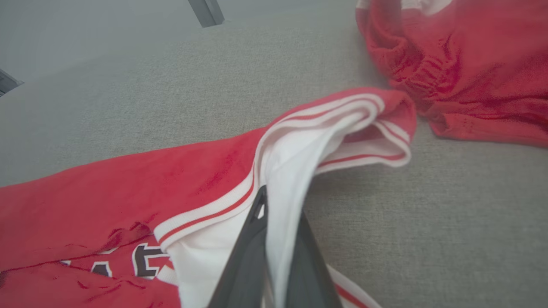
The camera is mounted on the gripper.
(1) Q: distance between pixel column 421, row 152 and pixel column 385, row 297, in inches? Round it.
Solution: 4
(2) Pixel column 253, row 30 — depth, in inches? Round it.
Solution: 11
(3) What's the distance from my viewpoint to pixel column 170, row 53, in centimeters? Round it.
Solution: 30
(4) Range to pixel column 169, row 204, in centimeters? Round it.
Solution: 15
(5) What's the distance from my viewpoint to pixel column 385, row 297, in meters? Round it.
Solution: 0.10
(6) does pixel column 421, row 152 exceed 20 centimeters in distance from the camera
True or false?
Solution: False.
